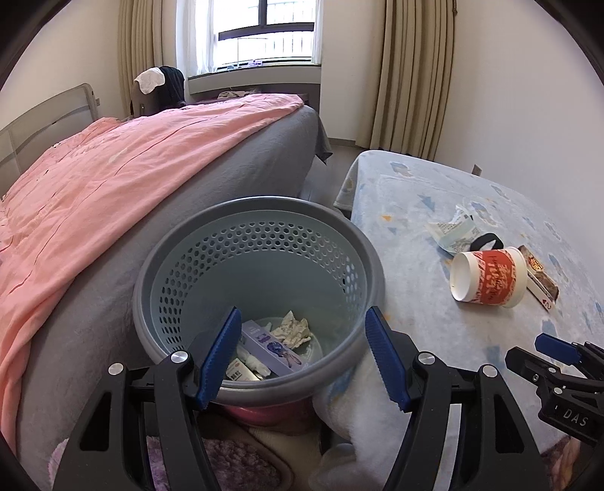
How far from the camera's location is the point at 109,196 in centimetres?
23.8

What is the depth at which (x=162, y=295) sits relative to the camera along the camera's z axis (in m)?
0.237

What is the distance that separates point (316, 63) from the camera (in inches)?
61.36

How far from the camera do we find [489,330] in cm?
18.7

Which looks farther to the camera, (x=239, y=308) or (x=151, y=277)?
(x=239, y=308)

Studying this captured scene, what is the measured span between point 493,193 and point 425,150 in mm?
1517

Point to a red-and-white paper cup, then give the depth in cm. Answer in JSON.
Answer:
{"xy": [489, 277], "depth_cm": 17.8}

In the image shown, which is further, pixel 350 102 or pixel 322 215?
pixel 350 102

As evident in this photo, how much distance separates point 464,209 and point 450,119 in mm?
1692

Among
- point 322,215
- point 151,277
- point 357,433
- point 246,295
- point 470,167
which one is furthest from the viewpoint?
point 470,167

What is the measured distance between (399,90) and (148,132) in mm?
1820

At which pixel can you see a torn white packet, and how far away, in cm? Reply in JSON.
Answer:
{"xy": [451, 230], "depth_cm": 26.5}

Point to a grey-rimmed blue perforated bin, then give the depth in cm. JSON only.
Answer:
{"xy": [261, 227], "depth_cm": 34.1}

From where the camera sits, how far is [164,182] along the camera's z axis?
30.1 centimetres

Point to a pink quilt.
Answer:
(94,189)

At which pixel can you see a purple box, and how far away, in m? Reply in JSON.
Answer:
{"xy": [270, 349], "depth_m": 0.374}

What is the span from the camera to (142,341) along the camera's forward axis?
15.6 cm

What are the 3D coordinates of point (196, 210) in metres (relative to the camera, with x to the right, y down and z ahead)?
(-0.162, -0.071, 0.319)

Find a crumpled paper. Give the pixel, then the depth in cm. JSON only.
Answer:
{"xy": [292, 328], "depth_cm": 42.3}

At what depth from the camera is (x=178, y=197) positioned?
1.030ft

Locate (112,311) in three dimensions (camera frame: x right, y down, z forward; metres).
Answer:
(-0.205, 0.057, 0.182)

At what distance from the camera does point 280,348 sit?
38.5cm

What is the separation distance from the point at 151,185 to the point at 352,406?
37.7 centimetres
